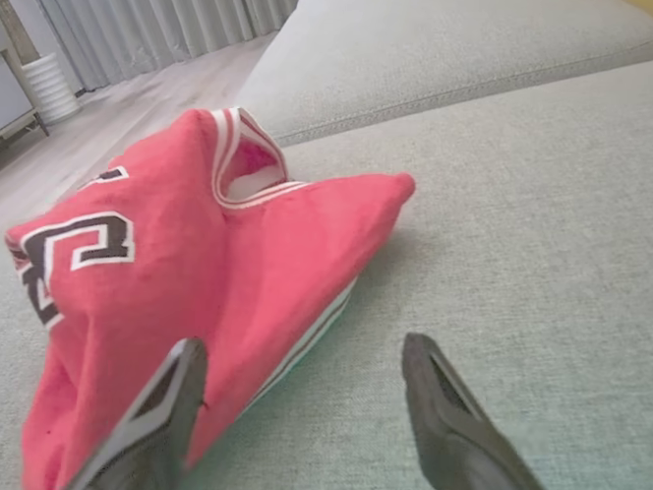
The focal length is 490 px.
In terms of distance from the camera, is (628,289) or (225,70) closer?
(628,289)

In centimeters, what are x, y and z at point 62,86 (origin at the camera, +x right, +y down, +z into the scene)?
(-167.2, -100.3, 311.7)

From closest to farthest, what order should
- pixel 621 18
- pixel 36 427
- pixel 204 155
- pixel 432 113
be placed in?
pixel 36 427, pixel 204 155, pixel 432 113, pixel 621 18

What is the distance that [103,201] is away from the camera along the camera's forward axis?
159mm

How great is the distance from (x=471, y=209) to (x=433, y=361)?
159mm

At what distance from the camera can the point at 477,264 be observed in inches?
8.19

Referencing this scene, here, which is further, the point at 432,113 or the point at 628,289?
the point at 432,113

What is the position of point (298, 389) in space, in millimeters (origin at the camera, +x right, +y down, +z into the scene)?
(-10, 54, 176)

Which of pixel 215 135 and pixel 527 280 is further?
pixel 215 135

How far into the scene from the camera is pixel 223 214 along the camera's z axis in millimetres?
209

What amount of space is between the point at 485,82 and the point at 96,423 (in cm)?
53.1

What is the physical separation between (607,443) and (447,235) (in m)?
0.114

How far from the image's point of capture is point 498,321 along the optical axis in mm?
180

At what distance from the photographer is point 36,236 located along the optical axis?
0.466ft

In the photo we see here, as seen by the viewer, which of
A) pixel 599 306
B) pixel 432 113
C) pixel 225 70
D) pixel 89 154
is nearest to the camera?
pixel 599 306

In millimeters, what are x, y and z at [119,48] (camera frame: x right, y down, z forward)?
(-1525, -1436, 3688)

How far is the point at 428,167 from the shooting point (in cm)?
29.3

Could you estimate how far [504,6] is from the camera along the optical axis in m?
0.671

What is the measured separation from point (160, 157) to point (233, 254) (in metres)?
0.046

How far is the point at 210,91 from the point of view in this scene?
2578mm

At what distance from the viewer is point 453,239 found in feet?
0.740

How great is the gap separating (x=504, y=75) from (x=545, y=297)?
0.424m
